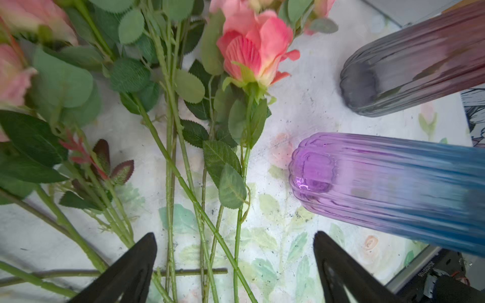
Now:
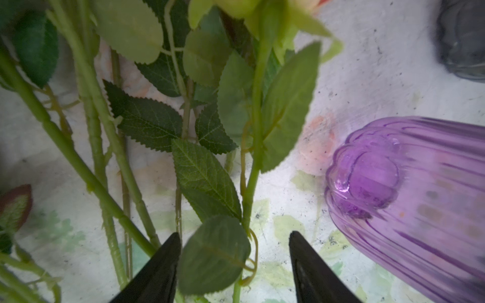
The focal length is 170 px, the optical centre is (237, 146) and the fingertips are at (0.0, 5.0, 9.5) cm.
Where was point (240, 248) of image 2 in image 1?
[241, 191]
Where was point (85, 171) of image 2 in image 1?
[166, 151]
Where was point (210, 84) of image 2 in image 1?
[224, 113]
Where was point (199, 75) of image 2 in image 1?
[219, 109]
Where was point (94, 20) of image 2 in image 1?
[176, 84]
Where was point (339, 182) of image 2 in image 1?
[297, 171]
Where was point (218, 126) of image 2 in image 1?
[228, 134]
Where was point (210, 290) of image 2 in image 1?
[227, 206]
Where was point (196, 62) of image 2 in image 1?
[219, 103]
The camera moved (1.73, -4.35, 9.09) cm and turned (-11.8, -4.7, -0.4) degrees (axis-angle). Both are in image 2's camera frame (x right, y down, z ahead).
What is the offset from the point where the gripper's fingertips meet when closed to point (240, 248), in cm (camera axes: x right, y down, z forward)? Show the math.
Match in image 1: (241, 191)
Lens distortion: small
Corrected for the turn = (241, 191) rotated by (11.8, 4.7, 0.4) degrees = (255, 155)
Shift in y = 155 − 248 = -93 px
Pixels from centre = 155 − 146 = 9 px
Depth = (focal length × move down − pixels from centre × move ahead) / shift = (170 × (-4.35) − 9 × 9.09) / (-93) = (-739.5 − 81.81) / (-93) = -821.31 / (-93) = 8.8 cm
Right of the camera ≈ 0.1 cm
Down from the camera ≈ 5.0 cm
Offset = (right, down, depth) − fingertips = (0.1, 5.0, 8.8) − (0.0, 5.0, 9.5) = (0.1, 0.0, -0.7) cm
Between the fingers? yes
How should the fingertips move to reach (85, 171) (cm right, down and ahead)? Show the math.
Match in image 1: (166, 151)
Lens distortion: small
Corrected for the turn = (166, 151) rotated by (11.8, 4.7, 0.4) degrees = (181, 116)
Shift in x = 181 − 85 = 96 px
Pixels from centre = 181 − 237 = -56 px
Depth = (focal length × move right − pixels from centre × move ahead) / shift = (170 × 1.73 − (-56) × 9.09) / 96 = (294.1 − (-509.04)) / 96 = 803.14 / 96 = 8.4 cm
Right of the camera = (x − centre x) × depth / focal length = (85 − 237) × 8.4 / 170 = -7.5 cm
Down from the camera = (y − centre y) × depth / focal length = (171 − 146) × 8.4 / 170 = 1.2 cm
Offset = (right, down, depth) − fingertips = (-7.5, 1.2, 8.4) − (0.0, 5.0, 9.5) = (-7.5, -3.8, -1.1) cm
Between the fingers? no
